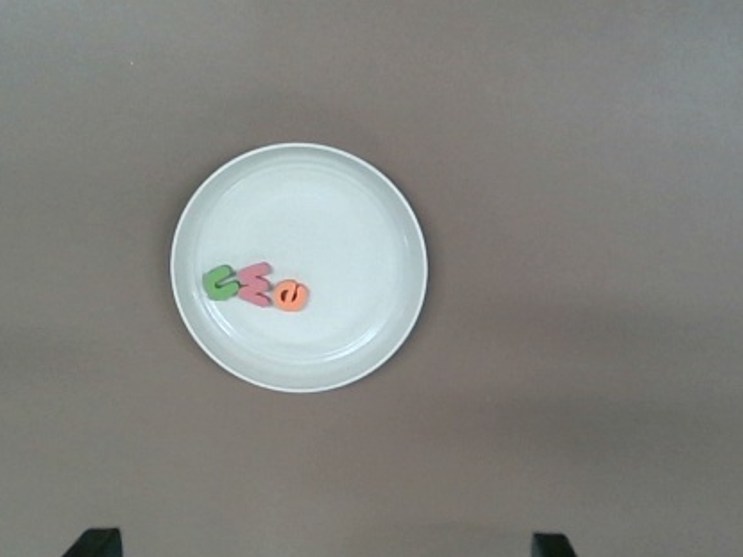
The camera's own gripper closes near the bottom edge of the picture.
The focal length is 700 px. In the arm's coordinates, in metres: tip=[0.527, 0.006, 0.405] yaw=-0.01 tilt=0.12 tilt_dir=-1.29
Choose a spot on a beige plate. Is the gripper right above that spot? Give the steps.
Beige plate: at (323, 206)
Where the gripper would land: (342, 256)
Error right in the image: about -0.014 m
Error up in the image: about 0.040 m
Image right, in the arm's axes = (cos(yaw), sin(yaw)) = (cos(-0.01), sin(-0.01)) = (1.000, -0.010)
Image up, in the arm's axes = (-sin(yaw), cos(yaw)) = (0.010, 1.000)
Move = error right * image right + error up * image up = -0.014 * (1.000, -0.010) + 0.040 * (0.010, 1.000) = (-0.014, 0.040) m
New position = tip + move = (0.527, 0.006) + (-0.014, 0.040) = (0.513, 0.046) m
Length of the move = sqrt((-0.014)^2 + 0.040^2) = 0.042 m
Lined up (within 0.02 m)? 0.042 >= 0.02, so no
